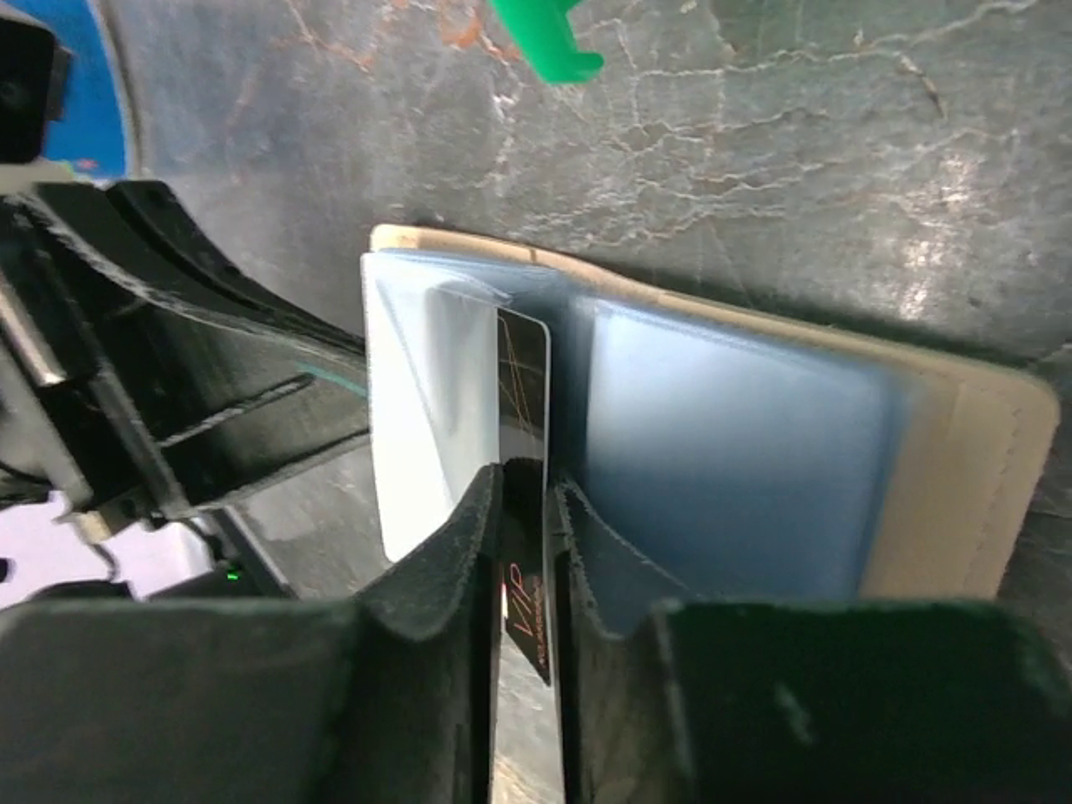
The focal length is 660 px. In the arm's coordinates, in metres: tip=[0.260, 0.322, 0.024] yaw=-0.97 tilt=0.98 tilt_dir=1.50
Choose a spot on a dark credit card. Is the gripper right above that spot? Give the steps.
Dark credit card: pixel (523, 377)
Where the gripper would land: (523, 481)
Gap right in the picture ~ 0.002 m
Gap up in the picture ~ 0.026 m
Picture right, in the arm's axes = (cos(yaw), sin(yaw)) = (cos(-0.97), sin(-0.97)) = (0.565, -0.825)
Picture up, in the arm's axes = (-sin(yaw), cos(yaw)) = (0.825, 0.565)
Move = gap right * picture right + gap up * picture up = 0.002 * (0.565, -0.825) + 0.026 * (0.825, 0.565) = (0.023, 0.013) m
Goal = tip + move = (0.260, 0.322) + (0.023, 0.013) = (0.283, 0.335) m
Length of the move = sqrt(0.023**2 + 0.013**2) = 0.026 m
Lined up (within 0.02 m)? 0.026 >= 0.02, so no
